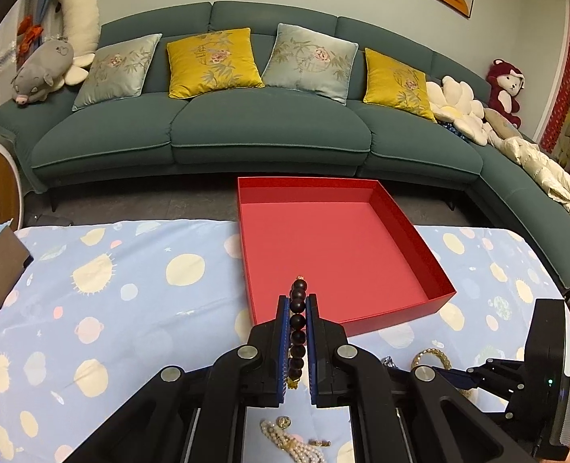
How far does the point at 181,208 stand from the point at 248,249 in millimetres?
745

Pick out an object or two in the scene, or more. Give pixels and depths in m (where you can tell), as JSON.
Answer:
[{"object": "red box", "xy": [399, 314], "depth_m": 0.231}, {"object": "dark bead bracelet", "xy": [298, 334]}]

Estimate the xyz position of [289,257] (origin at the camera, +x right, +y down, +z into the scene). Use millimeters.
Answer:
(6, 33, 323)

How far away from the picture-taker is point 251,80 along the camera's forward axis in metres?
0.960

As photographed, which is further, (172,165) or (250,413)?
(172,165)

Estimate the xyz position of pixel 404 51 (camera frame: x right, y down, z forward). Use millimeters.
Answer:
(713, -1132, 1121)

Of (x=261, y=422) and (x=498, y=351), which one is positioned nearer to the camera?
(x=261, y=422)

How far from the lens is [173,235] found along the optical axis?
0.323 metres

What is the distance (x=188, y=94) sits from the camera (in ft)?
2.909

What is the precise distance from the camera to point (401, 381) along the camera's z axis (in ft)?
0.200

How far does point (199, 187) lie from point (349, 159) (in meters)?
0.649

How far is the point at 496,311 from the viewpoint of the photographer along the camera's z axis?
0.282 m

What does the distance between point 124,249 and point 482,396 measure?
0.509 metres

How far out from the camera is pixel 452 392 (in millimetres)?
46

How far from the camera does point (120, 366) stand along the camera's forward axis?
0.610ft

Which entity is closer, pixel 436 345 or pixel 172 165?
pixel 436 345

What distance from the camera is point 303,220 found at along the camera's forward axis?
1.242ft

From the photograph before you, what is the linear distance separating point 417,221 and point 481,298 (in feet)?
2.801
